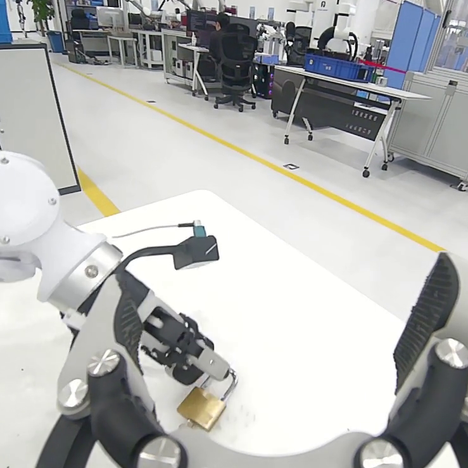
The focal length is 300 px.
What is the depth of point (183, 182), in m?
2.38
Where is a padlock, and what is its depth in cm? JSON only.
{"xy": [200, 406], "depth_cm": 34.1}
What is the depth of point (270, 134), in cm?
361.7
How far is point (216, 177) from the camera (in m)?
2.52
